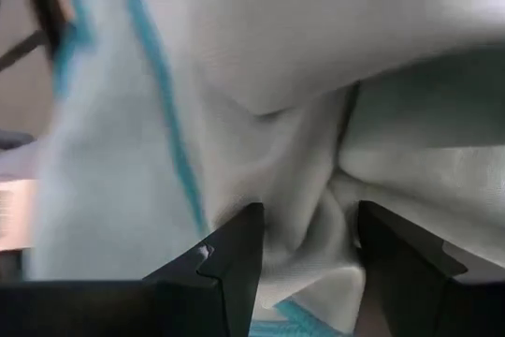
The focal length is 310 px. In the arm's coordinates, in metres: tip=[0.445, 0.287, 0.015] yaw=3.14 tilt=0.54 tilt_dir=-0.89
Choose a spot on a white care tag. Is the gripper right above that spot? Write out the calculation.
White care tag: pixel (12, 192)
Going straight down, the gripper lands at: (319, 220)
Offset right in the picture ≈ -0.089 m
Offset up in the picture ≈ 0.010 m
Picture right, in the arm's axes = (cos(yaw), sin(yaw)) = (cos(3.14), sin(3.14)) = (-1.000, 0.002)
Picture up, in the arm's axes = (-sin(yaw), cos(yaw)) = (-0.002, -1.000)
Move = offset right × picture right + offset up × picture up = -0.089 × (-1.000, 0.002) + 0.010 × (-0.002, -1.000) = (0.089, -0.010) m
New position = tip + move = (0.445, 0.287) + (0.089, -0.010) = (0.534, 0.277) m
Distance to move = √(0.089² + (-0.010)²) = 0.090 m
Lined up (within 0.02 m)? 0.090 ≥ 0.02, so no
